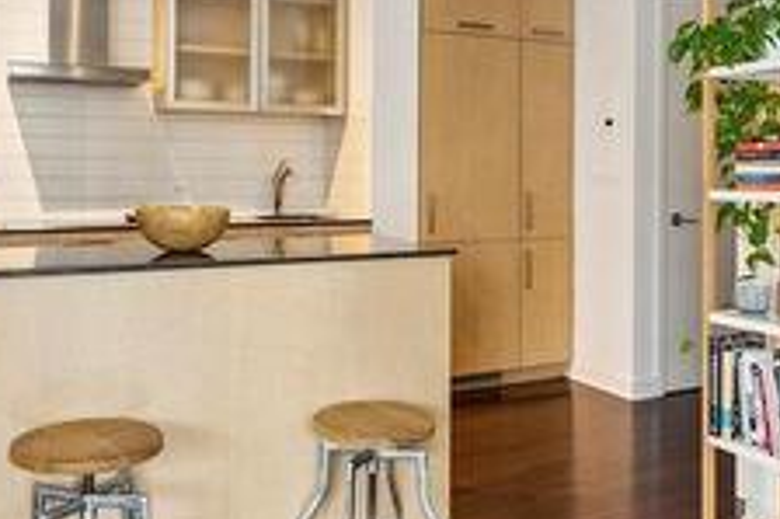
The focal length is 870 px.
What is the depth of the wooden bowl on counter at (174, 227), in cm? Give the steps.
Endpoints: (130, 222), (231, 222)
True span ≈ 29.3 cm
Span in pixels = 231 - 130 = 101 px
Distance = focal length · true span / span in pixels = 870 · 29.3 / 101 = 252.4 cm
